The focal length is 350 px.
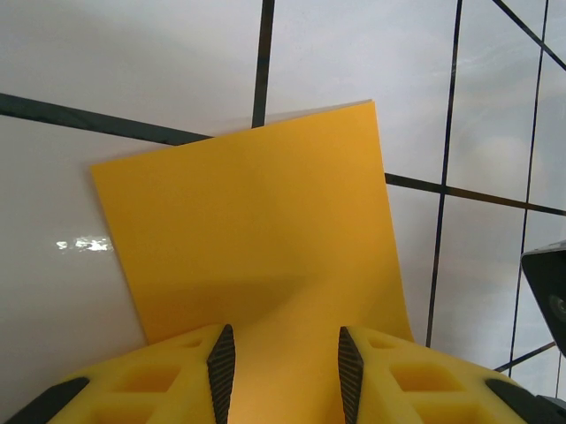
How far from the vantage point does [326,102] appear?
0.113 meters

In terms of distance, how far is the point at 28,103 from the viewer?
0.067 meters

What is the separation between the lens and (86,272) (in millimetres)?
75

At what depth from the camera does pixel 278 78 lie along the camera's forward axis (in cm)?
10.1

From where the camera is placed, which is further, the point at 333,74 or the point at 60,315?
the point at 333,74

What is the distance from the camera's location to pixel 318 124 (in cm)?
11.1

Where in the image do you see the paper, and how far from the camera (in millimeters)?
(256, 220), 100 millimeters

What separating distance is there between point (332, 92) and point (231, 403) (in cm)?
10.0

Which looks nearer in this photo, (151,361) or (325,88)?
(151,361)

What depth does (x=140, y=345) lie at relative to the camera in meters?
0.083

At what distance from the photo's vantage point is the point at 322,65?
111 millimetres

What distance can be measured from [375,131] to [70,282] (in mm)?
105

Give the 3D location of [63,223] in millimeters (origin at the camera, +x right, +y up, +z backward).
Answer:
(-45, -2, -72)

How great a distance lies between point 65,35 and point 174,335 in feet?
0.232

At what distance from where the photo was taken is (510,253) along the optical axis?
20.7cm

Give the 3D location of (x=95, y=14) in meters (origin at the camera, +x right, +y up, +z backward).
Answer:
(-0.039, 0.042, -0.073)

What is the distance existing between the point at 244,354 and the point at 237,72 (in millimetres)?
78
